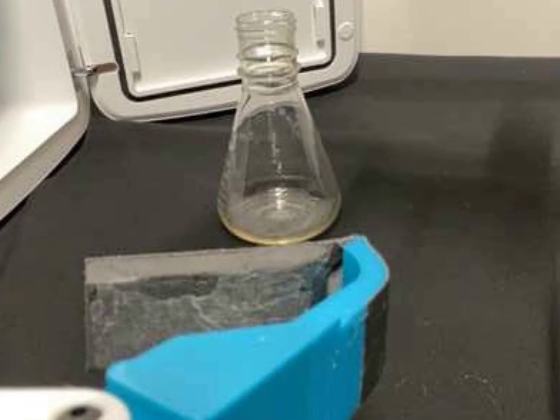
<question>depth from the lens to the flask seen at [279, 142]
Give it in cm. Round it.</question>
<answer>Close to 38 cm.</answer>
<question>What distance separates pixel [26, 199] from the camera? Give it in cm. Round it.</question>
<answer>Maybe 49 cm.</answer>
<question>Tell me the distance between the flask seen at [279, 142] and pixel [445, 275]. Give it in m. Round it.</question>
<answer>Around 0.12 m.</answer>
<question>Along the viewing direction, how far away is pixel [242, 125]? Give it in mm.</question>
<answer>386 mm from the camera.</answer>
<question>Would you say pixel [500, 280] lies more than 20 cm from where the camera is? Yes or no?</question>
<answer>yes</answer>
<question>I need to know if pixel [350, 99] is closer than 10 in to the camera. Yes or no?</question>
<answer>no</answer>
